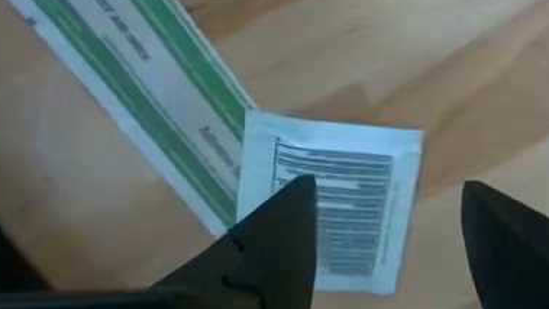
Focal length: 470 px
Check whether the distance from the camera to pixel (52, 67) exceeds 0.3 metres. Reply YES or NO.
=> NO.
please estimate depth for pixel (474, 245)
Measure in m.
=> 0.093 metres.
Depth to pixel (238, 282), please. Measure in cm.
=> 6.4 centimetres.
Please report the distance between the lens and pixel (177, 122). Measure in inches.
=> 5.5 inches.
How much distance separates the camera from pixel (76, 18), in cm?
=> 13.0 centimetres.
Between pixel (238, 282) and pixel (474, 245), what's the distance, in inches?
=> 2.1 inches.
